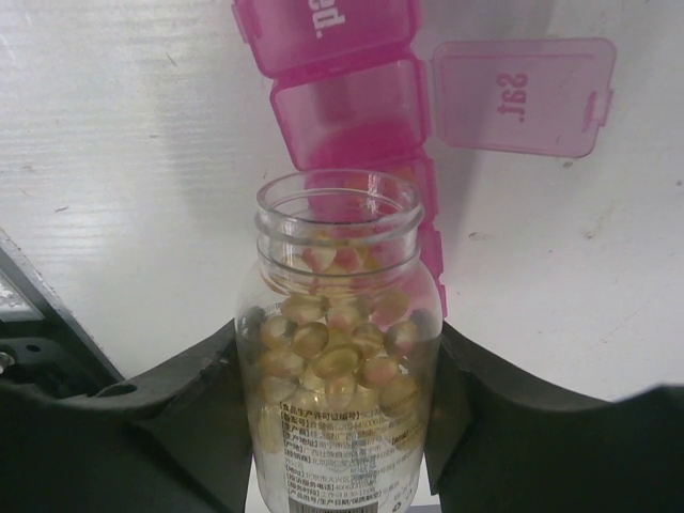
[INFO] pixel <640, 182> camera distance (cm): 15
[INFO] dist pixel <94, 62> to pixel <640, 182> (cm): 19
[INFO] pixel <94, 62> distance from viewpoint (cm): 12
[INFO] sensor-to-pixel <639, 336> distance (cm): 23
